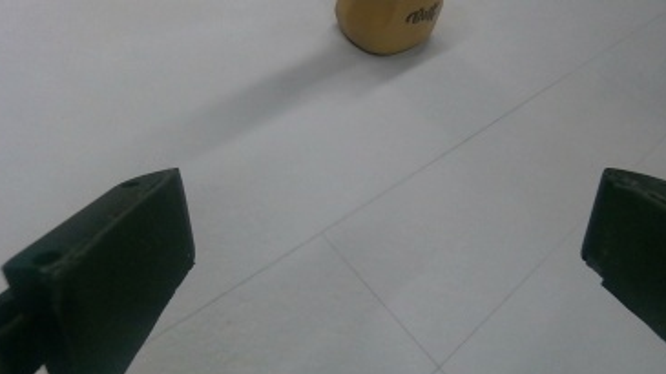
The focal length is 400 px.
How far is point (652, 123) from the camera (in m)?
0.327
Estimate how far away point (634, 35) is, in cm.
40.3
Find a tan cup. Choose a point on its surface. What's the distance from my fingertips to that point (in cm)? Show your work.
Where the fingertips would meet: pixel (380, 201), depth ≈ 10.8 cm
Tan cup: pixel (385, 26), depth ≈ 29.1 cm
Forward = object depth - fingertip depth = 29.1 - 10.8 = 18.3 cm
Right of the fingertips ≈ 1.2 cm
Down from the fingertips ≈ -13.8 cm
Straight-line distance = √(forward² + right² + down²) = √(18.3² + 1.2² + (-13.8)²) = 23.0 cm
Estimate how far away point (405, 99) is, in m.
0.293
